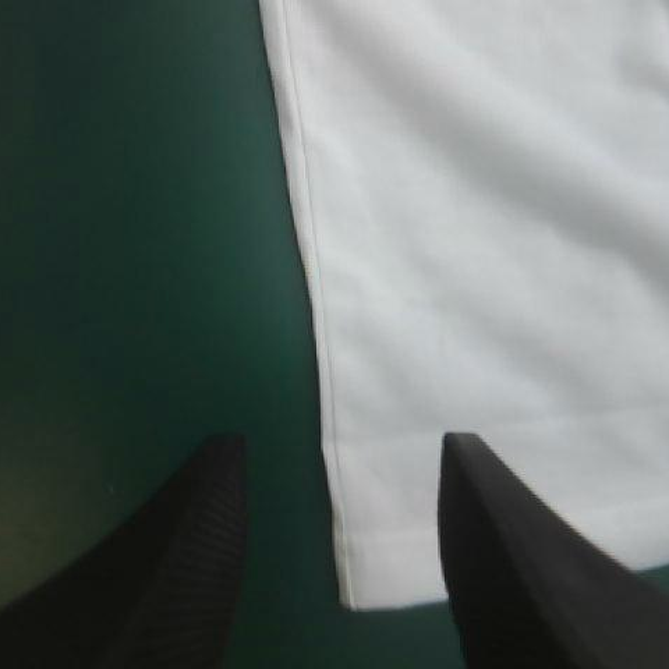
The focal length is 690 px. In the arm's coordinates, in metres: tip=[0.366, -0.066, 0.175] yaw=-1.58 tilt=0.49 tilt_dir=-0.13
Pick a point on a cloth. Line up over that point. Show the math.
Cloth: at (540, 188)
Going straight down, the gripper lands at: (329, 439)
Gap right in the picture: about 0.069 m
Gap up in the picture: about 0.078 m
Picture right, in the arm's axes = (cos(yaw), sin(yaw)) = (cos(-1.58), sin(-1.58)) = (-0.009, -1.000)
Picture up, in the arm's axes = (-sin(yaw), cos(yaw)) = (1.000, -0.009)
Move = gap right * picture right + gap up * picture up = 0.069 * (-0.009, -1.000) + 0.078 * (1.000, -0.009) = (0.077, -0.070) m
New position = tip + move = (0.366, -0.066) + (0.077, -0.070) = (0.443, -0.136) m
Length of the move = sqrt(0.077^2 + (-0.070)^2) = 0.104 m
Lined up before moving (within 0.02 m)? 0.104 >= 0.02, so no
